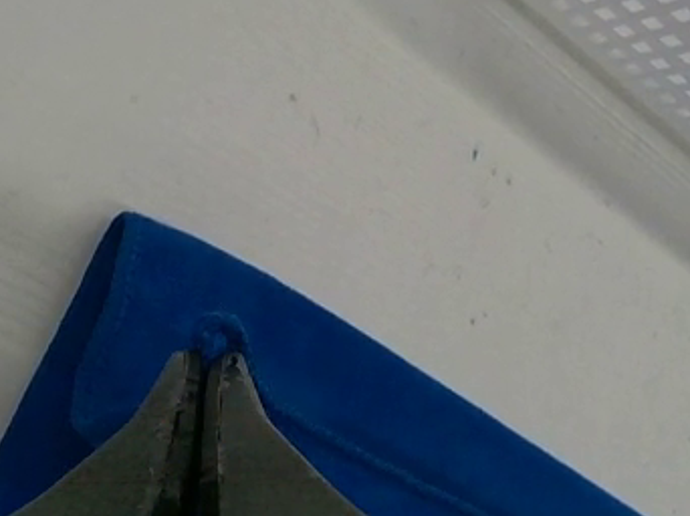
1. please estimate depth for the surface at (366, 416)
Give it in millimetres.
255
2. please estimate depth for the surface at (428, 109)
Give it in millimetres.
292
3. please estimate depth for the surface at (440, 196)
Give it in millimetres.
289
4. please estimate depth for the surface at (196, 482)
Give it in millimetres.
91
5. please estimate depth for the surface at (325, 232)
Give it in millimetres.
260
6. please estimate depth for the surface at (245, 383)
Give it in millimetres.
126
